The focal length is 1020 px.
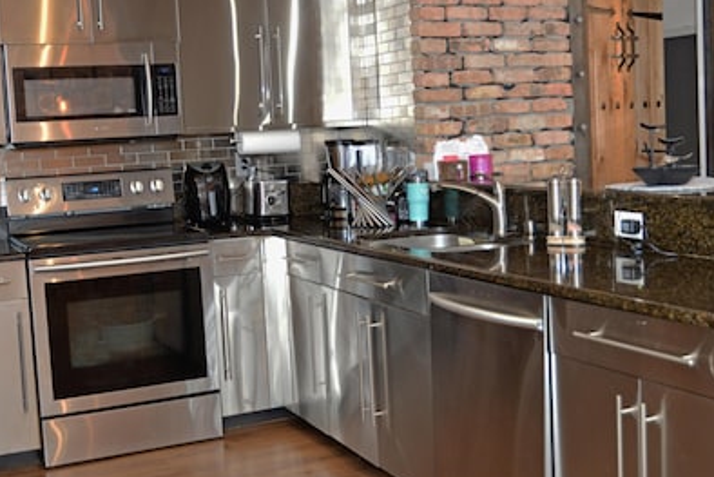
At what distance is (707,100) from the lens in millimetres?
5394

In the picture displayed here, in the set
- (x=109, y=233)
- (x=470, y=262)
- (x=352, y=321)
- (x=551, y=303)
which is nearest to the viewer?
(x=551, y=303)

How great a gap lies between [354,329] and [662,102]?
2.29 m

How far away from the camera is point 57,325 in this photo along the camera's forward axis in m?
4.33

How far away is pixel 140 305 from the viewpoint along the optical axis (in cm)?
447

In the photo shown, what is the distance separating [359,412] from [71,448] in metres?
1.29

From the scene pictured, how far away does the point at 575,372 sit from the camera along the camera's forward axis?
8.97 feet

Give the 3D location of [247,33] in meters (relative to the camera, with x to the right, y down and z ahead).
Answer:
(-0.53, -0.99, 4.89)

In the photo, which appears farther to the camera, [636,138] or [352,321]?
[636,138]

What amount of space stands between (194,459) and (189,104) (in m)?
1.65

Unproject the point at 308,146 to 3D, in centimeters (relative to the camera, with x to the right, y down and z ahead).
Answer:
(-25, -49, 535)

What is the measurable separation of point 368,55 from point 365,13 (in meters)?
0.21

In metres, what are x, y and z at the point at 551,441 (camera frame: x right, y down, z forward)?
(0.54, 0.56, 2.86)

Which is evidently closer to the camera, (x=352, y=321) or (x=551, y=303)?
(x=551, y=303)

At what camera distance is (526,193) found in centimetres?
396

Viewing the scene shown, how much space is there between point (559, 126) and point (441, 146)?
27.0 inches

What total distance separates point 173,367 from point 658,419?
2614 millimetres

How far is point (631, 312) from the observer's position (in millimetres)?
2486

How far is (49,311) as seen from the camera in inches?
169

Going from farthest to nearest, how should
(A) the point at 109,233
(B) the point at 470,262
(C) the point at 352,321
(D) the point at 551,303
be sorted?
(A) the point at 109,233, (C) the point at 352,321, (B) the point at 470,262, (D) the point at 551,303

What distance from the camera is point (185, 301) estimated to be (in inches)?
180

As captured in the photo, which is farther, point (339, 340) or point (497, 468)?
point (339, 340)

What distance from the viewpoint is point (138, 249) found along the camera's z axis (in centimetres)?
444
